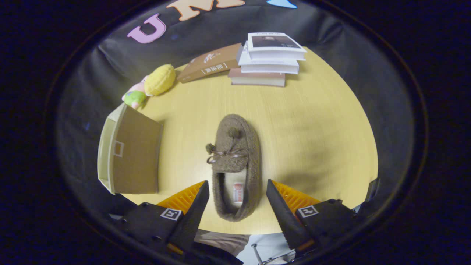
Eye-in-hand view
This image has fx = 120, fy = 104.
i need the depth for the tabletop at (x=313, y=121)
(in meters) That's 0.243 meters.
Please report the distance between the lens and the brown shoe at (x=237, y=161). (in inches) Depth: 7.3 inches.
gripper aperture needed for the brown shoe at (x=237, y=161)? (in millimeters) Somewhere near 88 millimeters.
